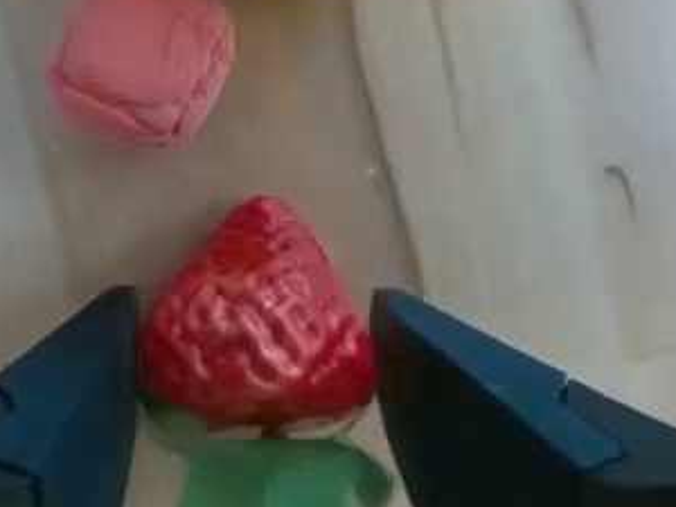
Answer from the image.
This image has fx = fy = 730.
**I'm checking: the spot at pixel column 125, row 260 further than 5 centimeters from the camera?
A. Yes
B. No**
A.

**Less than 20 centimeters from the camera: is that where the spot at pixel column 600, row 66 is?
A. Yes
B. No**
A.

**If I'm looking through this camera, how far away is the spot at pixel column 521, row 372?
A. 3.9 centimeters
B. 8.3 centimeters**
B.

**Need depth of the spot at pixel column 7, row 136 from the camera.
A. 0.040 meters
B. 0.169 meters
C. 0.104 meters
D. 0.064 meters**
C.

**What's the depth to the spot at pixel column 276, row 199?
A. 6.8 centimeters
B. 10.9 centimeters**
B.

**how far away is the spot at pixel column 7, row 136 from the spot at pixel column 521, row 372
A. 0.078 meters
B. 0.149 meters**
A.

